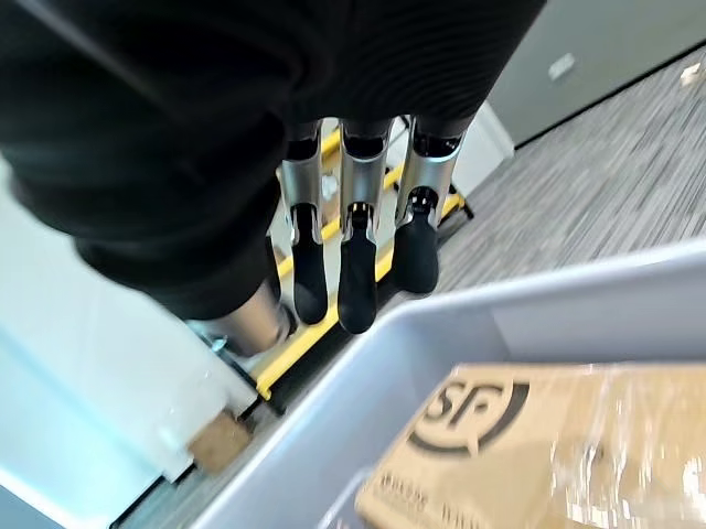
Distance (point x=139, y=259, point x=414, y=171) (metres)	0.101
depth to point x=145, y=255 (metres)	0.061
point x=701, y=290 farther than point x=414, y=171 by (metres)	0.033
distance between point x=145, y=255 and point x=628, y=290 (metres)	0.227
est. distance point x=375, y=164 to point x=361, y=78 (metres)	0.076
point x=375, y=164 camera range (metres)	0.142
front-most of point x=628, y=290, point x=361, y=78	point x=361, y=78
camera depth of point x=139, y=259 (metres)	0.062
